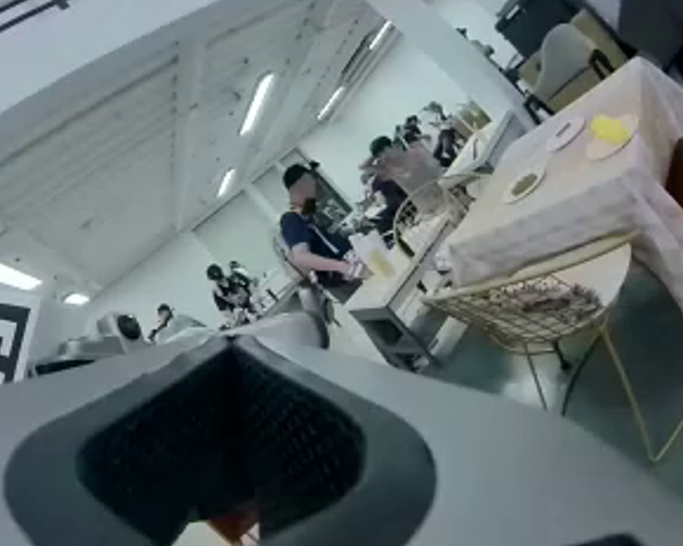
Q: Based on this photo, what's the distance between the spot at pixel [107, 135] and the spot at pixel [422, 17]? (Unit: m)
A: That's roughly 2.73 meters.
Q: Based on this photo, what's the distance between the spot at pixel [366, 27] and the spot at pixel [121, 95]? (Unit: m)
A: That's roughly 4.12 meters.
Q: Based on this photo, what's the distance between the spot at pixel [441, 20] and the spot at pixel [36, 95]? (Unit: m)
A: That's roughly 2.93 meters.
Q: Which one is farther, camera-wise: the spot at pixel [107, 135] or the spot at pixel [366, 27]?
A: The spot at pixel [366, 27] is farther.
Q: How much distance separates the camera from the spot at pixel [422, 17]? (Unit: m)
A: Depth: 2.35 meters.
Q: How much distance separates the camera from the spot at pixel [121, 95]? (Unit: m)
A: It's 1.97 meters away.
